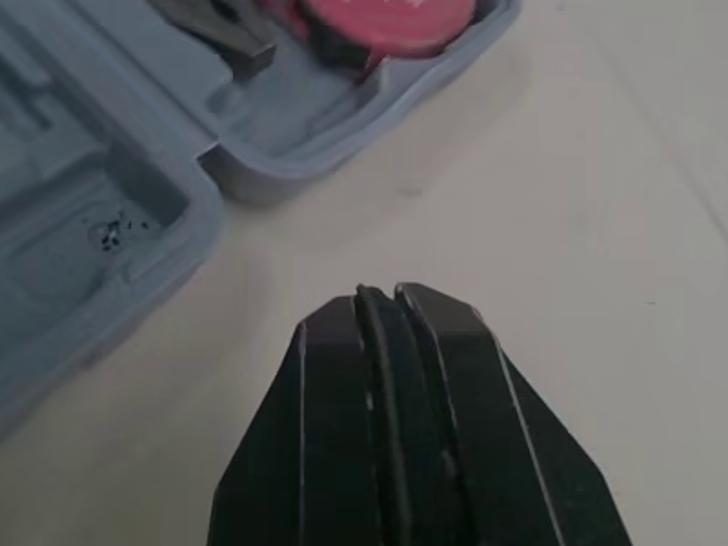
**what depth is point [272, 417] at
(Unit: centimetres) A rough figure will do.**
7 centimetres or so.

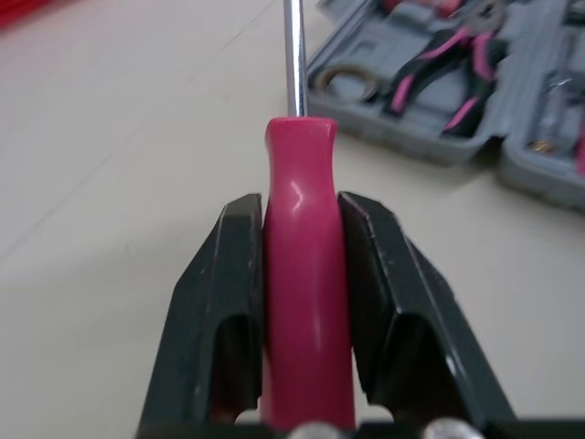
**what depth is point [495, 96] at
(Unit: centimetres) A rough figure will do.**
22 centimetres or so.

